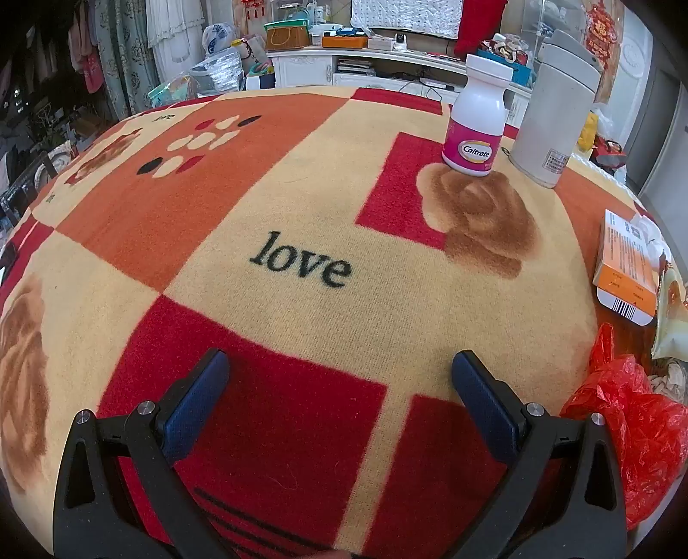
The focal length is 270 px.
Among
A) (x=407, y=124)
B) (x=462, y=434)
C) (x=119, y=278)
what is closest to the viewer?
(x=462, y=434)

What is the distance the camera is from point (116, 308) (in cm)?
12.1

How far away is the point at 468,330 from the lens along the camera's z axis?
0.385 ft

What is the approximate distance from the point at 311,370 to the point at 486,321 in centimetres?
9.0

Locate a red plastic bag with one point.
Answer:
(631, 425)

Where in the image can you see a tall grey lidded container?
[557, 107]

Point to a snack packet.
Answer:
[673,318]

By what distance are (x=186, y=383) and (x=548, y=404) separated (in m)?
0.16

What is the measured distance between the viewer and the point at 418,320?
121mm

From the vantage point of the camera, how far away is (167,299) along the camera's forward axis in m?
0.13

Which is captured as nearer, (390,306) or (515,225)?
(390,306)

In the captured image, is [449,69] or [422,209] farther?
[449,69]

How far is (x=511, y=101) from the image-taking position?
106.2cm

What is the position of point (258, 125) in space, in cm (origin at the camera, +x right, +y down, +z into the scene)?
(-9.5, -17.8, 25.7)

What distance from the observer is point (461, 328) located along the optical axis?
0.12m

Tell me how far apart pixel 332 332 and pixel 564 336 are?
0.14 metres

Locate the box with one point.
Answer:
[626, 262]

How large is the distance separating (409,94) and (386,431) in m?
0.44

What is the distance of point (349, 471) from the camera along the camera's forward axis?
83 millimetres

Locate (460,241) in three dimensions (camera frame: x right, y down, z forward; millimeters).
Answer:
(75, -23, 151)

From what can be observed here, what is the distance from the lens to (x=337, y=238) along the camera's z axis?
151 millimetres
